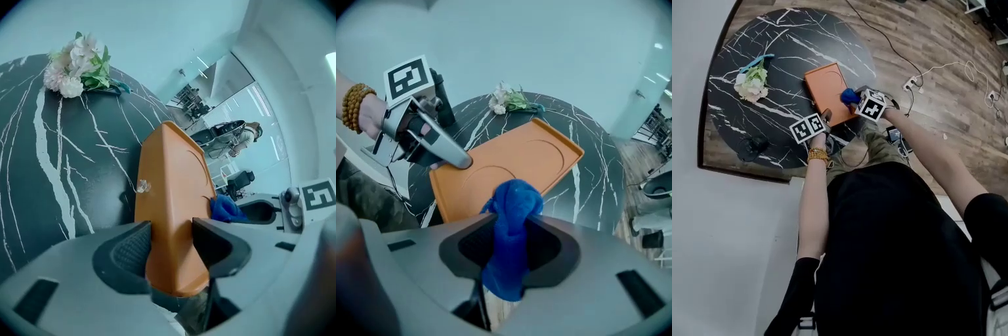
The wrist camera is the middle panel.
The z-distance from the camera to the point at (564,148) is 16.8 cm.
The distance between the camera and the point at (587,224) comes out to 15.2 cm.
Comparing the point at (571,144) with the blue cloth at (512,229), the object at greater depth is the point at (571,144).
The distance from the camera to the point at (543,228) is 6.9 cm.
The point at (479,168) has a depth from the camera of 15.8 cm.
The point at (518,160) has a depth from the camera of 16.1 cm.
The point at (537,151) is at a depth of 16.8 cm.
